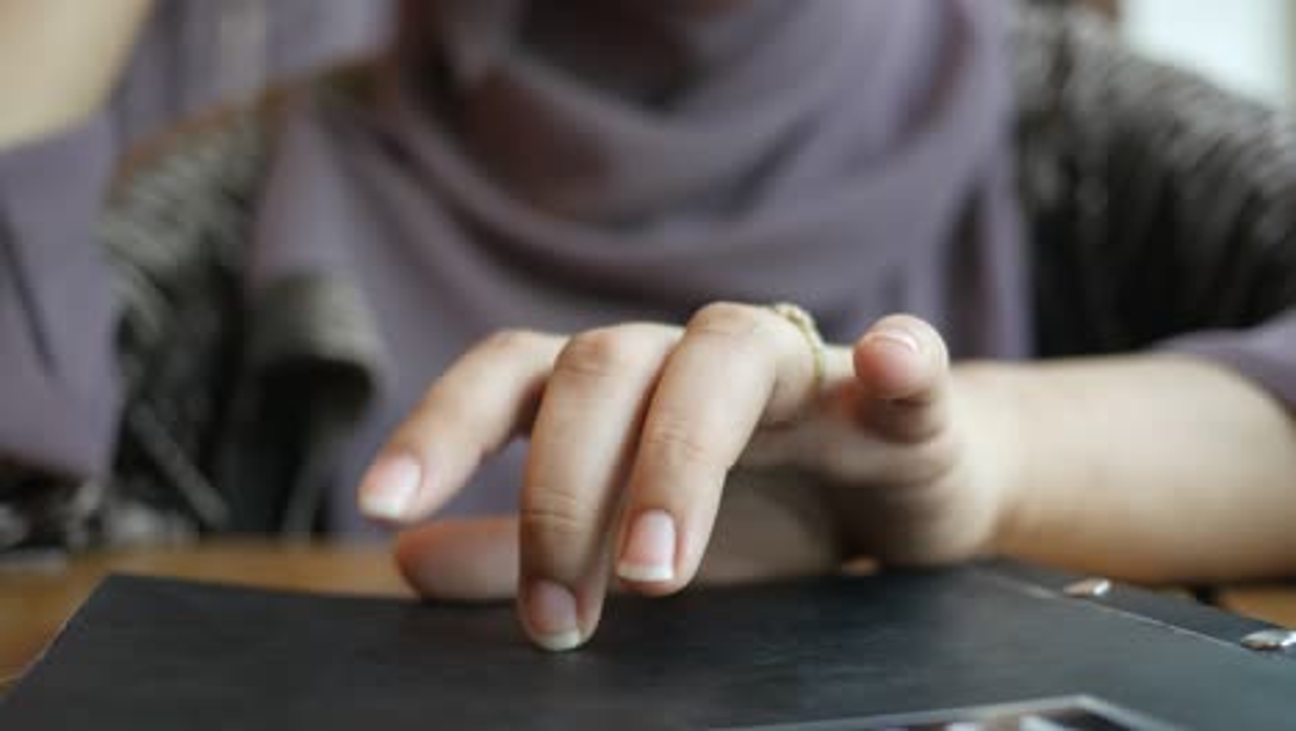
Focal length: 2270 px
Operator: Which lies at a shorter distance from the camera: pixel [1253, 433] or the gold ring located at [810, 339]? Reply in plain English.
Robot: Weighing pixel [1253, 433] against the gold ring located at [810, 339] for camera distance, the nearer is the gold ring located at [810, 339].
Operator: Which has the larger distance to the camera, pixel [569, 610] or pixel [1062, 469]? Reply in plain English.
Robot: Ranking pixel [569, 610] and pixel [1062, 469] by depth, the farther comes out as pixel [1062, 469].
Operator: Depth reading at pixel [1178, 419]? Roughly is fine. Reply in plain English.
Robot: The distance from the camera to pixel [1178, 419] comes out to 55 centimeters.
